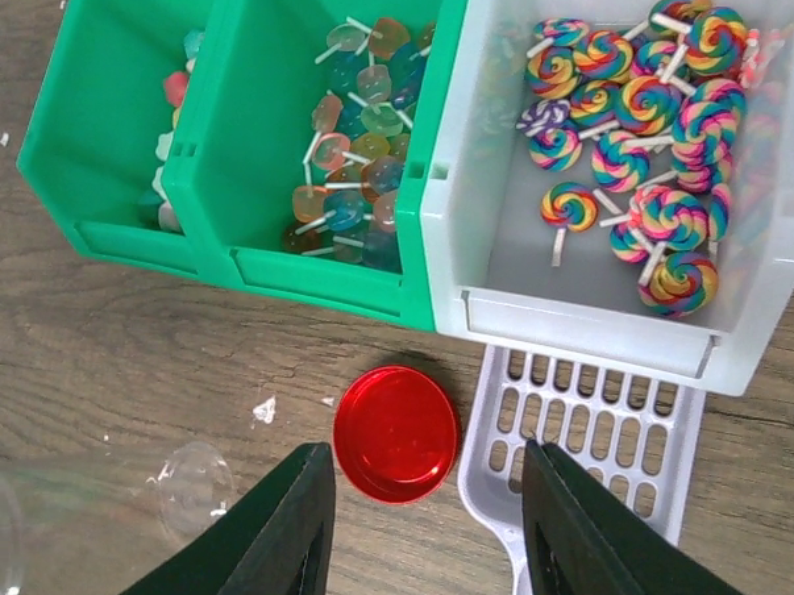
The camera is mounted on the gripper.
[request] Rotating the image by a half turn, which half holds the small white scrap @ (265, 412), right or left?
[reply] Right.
[request] Would a gripper nudging the small white scrap @ (265, 412) straight to the image's vertical midline push it left or right?
[reply] Right.
[request] For a person standing where the camera is and facing the same way, which hand, left or right, is farther from the green tray @ (232, 173)?
[reply] Right.
[request] Is there more horizontal room between the green tray @ (232, 173) and the right edge of the photo than between it and the left edge?
[reply] Yes.
